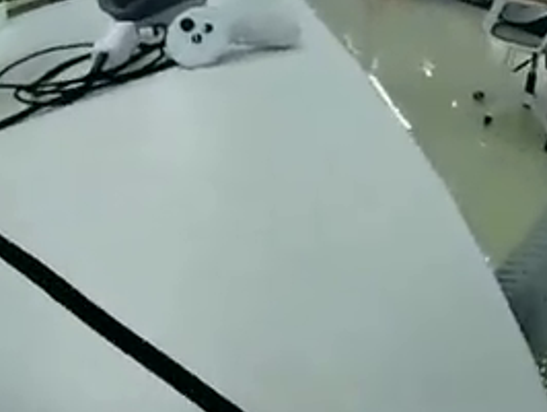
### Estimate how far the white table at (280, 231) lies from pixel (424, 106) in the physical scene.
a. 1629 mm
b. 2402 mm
b. 2402 mm

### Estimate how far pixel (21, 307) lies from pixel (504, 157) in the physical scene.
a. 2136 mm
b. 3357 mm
a. 2136 mm

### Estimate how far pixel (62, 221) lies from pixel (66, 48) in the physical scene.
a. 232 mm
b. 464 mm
b. 464 mm

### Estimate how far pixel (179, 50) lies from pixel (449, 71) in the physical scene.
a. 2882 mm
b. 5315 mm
a. 2882 mm

